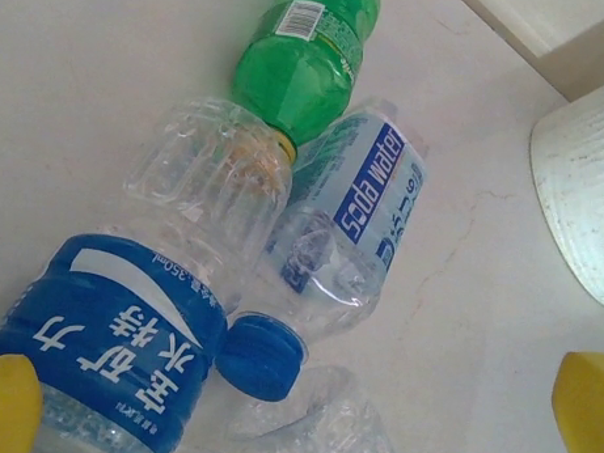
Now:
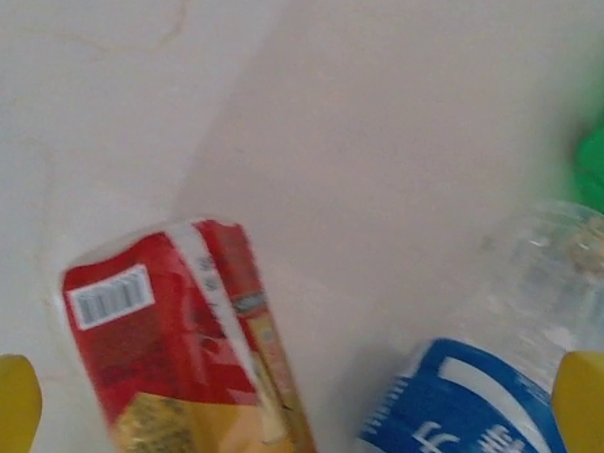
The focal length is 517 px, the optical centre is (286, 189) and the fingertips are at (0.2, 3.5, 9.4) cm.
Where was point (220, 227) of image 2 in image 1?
out of view
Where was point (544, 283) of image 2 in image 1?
[186, 168]
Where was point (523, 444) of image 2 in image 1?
[157, 320]
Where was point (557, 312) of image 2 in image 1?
[197, 194]
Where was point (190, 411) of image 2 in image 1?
out of view
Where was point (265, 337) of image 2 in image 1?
out of view
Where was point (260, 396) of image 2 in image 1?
out of view
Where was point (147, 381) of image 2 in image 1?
out of view
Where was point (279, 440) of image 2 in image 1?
out of view
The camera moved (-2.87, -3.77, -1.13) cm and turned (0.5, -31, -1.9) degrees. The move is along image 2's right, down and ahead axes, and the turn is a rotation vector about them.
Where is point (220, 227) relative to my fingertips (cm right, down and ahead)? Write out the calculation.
In image 1: out of view, so can't triangulate
Depth ~ 16.2 cm
Right of the camera = (x - centre x) * depth / focal length = (220 - 286) * 16.2 / 517 = -2.1 cm
Down from the camera = (y - centre y) * depth / focal length = (227 - 189) * 16.2 / 517 = 1.2 cm
From the fingertips = (right, down, depth) - fingertips = (-2.1, 1.2, 16.2) - (0.2, 3.5, 9.4) = (-2.3, -2.3, 6.8) cm
Would the fingertips close on that exact spot? no
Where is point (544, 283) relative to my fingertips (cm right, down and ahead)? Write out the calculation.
In image 1: (186, 168)
Lens distortion: small
With the camera's turn undone = (186, 168) rotated by (-0.5, 31, 1.9) degrees = (475, 173)
Parallax in y = 173 - 283 = -110 px
Pixels from centre = 173 - 189 = -16 px
Depth = (focal length * move down - pixels from centre * move ahead) / parallax = (517 * (-3.77) - (-16) * (-1.13)) / (-110) = (-1949.09 - 18.08) / (-110) = -1967.17 / (-110) = 17.9 cm
Right of the camera = (x - centre x) * depth / focal length = (544 - 286) * 17.9 / 517 = 8.9 cm
Down from the camera = (y - centre y) * depth / focal length = (283 - 189) * 17.9 / 517 = 3.3 cm
From the fingertips = (right, down, depth) - fingertips = (8.9, 3.3, 17.9) - (0.2, 3.5, 9.4) = (8.7, -0.2, 8.5) cm
Would the fingertips close on that exact spot? no
